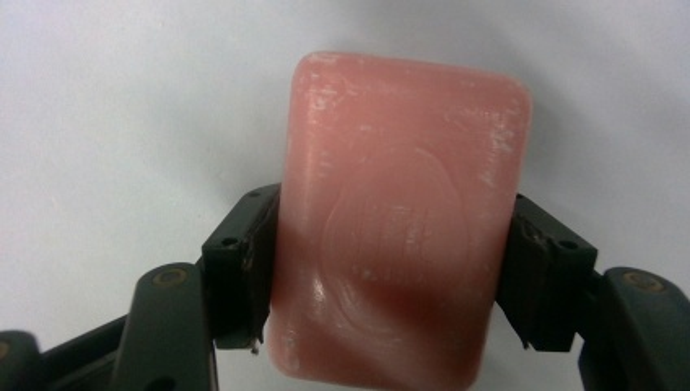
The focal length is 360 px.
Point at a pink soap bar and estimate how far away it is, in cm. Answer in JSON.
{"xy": [409, 134], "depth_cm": 6.5}
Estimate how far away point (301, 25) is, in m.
0.097
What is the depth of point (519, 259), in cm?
7.2
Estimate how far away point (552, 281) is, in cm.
6.5
